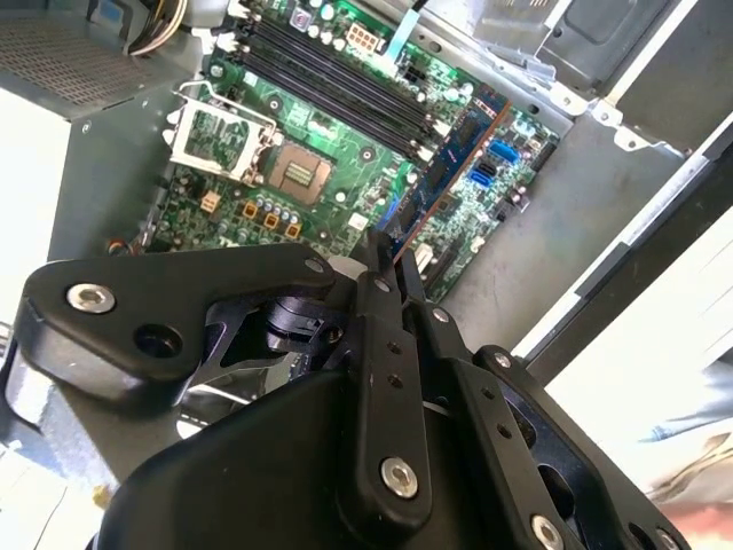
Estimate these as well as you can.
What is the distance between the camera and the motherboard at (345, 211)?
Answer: 361 millimetres
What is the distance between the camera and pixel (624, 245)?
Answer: 205 millimetres
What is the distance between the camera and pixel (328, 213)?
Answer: 362 millimetres
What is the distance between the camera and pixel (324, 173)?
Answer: 343 millimetres
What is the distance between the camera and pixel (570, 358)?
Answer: 232 millimetres
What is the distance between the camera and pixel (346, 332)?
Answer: 106 millimetres
